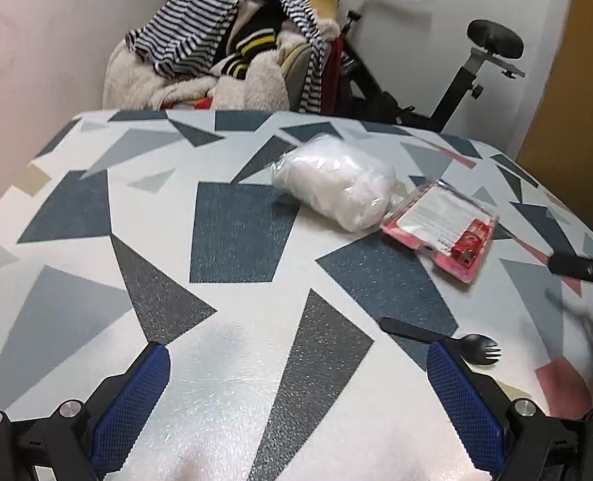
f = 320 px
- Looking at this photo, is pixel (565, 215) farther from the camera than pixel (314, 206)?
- Yep.
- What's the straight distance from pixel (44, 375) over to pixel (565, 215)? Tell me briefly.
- roughly 29.8 inches
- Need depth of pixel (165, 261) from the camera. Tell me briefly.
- 9.6 inches, roughly.
